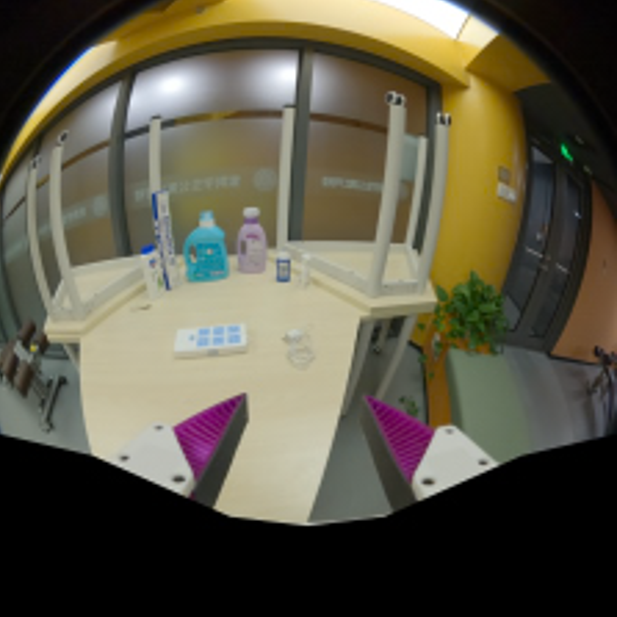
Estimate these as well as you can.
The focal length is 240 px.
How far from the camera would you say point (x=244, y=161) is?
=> 1015 mm
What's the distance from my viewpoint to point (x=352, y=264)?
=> 1115 mm
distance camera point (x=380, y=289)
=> 836 mm
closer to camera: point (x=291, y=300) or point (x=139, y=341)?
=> Point (x=139, y=341)
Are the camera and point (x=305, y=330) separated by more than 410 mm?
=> Yes
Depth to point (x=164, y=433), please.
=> 85 mm
